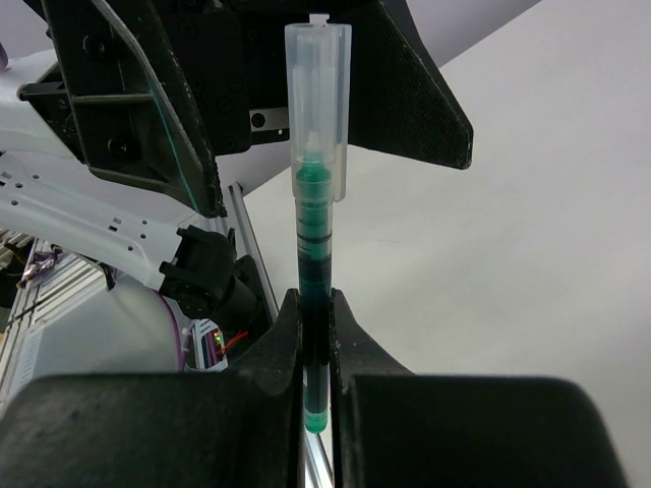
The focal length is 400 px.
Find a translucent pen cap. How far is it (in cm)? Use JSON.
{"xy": [317, 50], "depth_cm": 7.8}
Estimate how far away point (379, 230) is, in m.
0.526
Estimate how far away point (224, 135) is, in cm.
15.5
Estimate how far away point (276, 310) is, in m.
0.523
